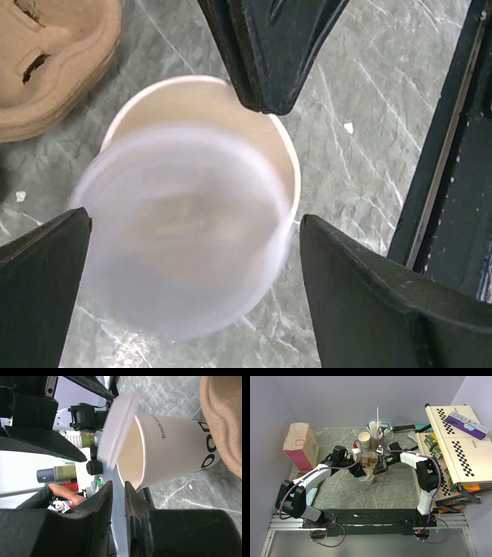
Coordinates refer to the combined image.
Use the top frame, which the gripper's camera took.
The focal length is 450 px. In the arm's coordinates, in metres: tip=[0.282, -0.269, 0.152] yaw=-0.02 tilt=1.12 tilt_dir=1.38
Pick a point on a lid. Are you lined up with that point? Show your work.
Lid: pixel (179, 235)
Going straight down, the gripper lands at: (167, 230)
Gap right in the picture ≈ 0.005 m
Gap up in the picture ≈ -0.002 m
Picture right, in the arm's axes = (cos(yaw), sin(yaw)) = (cos(-0.02), sin(-0.02)) = (1.000, -0.020)
Picture up, in the arm's axes = (-sin(yaw), cos(yaw)) = (0.020, 1.000)
Move = gap right × picture right + gap up × picture up = 0.005 × (1.000, -0.020) + (-0.002) × (0.020, 1.000) = (0.005, -0.002) m
New position = tip + move = (0.282, -0.269) + (0.005, -0.002) = (0.287, -0.271) m
Distance to move = √(0.005² + (-0.002)²) = 0.005 m
Lined up (within 0.02 m)? 0.005 < 0.02, so yes
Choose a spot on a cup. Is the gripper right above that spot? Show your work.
Cup: pixel (284, 151)
Going straight down, the gripper lands at: (167, 230)
Gap right in the picture ≈ 0.051 m
Gap up in the picture ≈ 0.037 m
Picture right, in the arm's axes = (cos(yaw), sin(yaw)) = (cos(-0.02), sin(-0.02)) = (1.000, -0.020)
Picture up, in the arm's axes = (-sin(yaw), cos(yaw)) = (0.020, 1.000)
Move = gap right × picture right + gap up × picture up = 0.051 × (1.000, -0.020) + 0.037 × (0.020, 1.000) = (0.052, 0.036) m
New position = tip + move = (0.282, -0.269) + (0.052, 0.036) = (0.334, -0.233) m
Distance to move = √(0.052² + 0.036²) = 0.063 m
Lined up (within 0.02 m)? 0.063 ≥ 0.02, so no
